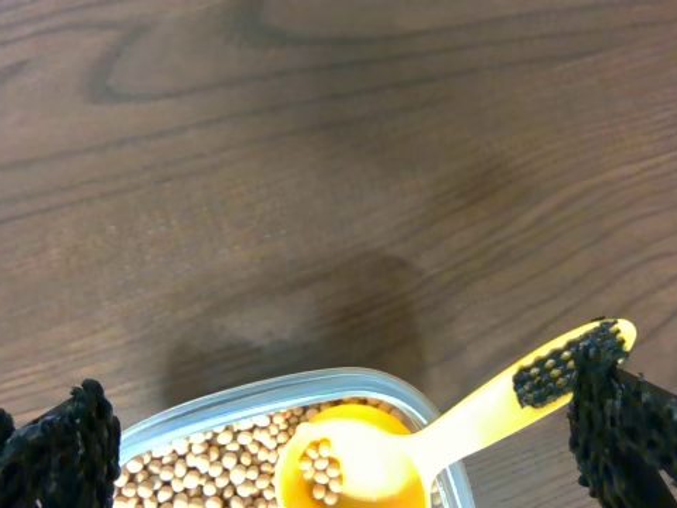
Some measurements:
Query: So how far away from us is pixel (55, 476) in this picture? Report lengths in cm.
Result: about 7.8cm
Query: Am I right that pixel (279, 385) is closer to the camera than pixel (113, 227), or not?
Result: yes
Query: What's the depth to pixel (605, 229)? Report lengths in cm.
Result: about 26.4cm
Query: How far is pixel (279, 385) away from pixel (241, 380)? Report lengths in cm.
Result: about 7.7cm
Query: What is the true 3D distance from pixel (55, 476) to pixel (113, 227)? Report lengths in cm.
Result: about 20.5cm
